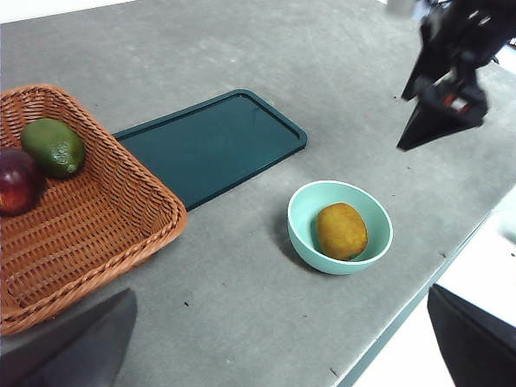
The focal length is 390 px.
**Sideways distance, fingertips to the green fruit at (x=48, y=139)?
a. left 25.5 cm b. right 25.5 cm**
a

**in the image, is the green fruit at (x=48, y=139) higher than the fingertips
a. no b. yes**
b

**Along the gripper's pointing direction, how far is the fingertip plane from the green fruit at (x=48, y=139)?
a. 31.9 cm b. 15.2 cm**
a

